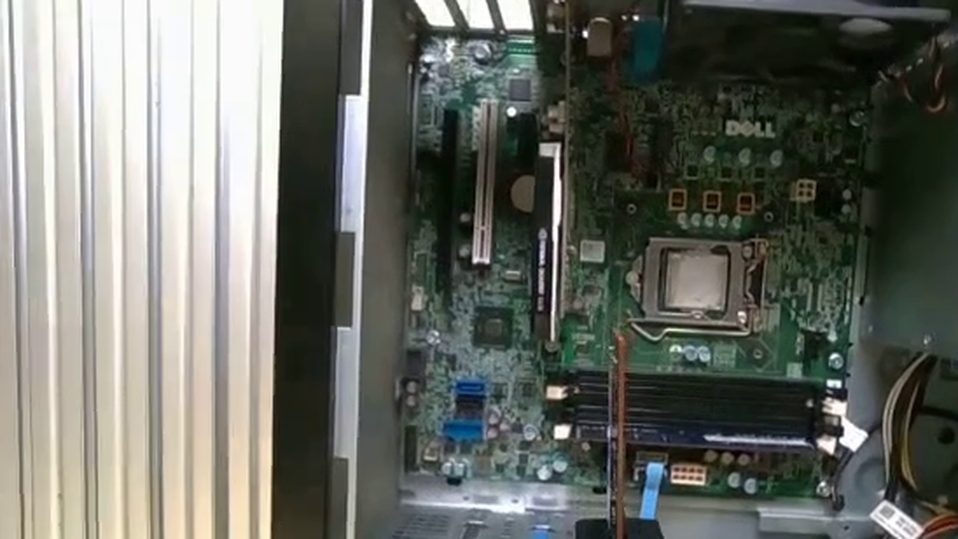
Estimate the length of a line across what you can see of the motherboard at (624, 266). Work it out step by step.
Real span ≈ 24.4 cm
Edges: (409, 255), (853, 279)
Apparent span = √((853 - 409)² + (279 - 255)²) = 445 px
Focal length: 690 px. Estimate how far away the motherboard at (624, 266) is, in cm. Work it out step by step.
Distance from the camera = focal length · real span / apparent span = 690 · 24.4 / 445 = 37.8 cm
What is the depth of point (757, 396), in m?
0.380
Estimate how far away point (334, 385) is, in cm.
23.4
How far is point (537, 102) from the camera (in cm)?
37.2
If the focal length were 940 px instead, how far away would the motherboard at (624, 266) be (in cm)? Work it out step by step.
Distance from the camera = focal length · real span / apparent span = 940 · 24.4 / 445 = 51.5 cm
